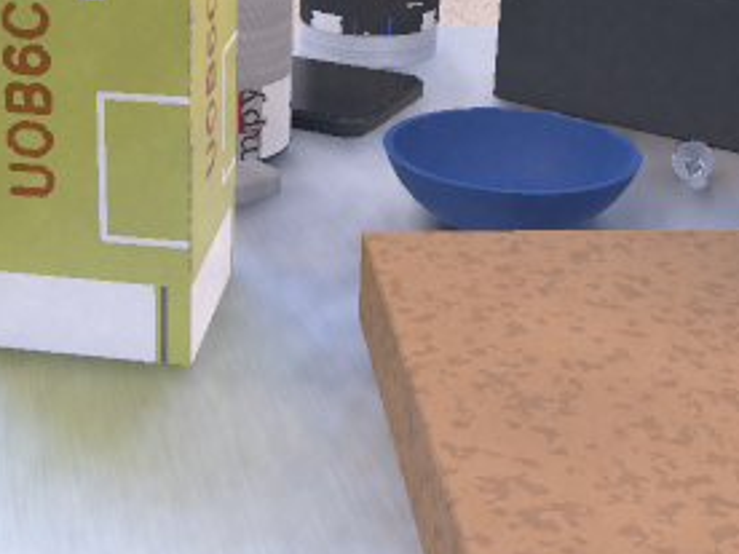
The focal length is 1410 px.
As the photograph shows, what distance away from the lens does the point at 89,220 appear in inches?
14.52

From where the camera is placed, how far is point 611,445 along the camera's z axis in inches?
12.14

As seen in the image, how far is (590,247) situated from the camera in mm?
403

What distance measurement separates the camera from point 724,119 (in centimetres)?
56.0

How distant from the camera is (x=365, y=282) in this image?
401mm

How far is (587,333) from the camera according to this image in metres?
0.355

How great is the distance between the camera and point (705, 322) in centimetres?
36.4
